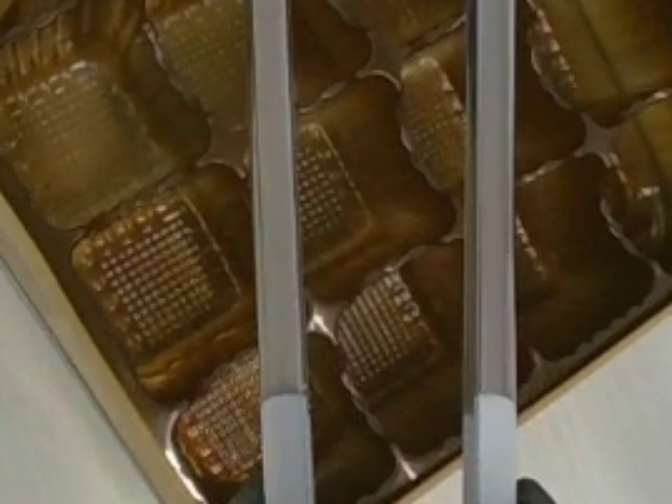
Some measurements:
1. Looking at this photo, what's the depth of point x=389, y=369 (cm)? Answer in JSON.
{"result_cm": 26.6}
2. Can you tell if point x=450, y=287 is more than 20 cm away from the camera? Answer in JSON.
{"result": true}
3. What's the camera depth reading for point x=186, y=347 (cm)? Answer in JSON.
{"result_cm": 25.8}
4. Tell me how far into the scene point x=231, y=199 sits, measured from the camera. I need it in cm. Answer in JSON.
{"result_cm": 26.2}
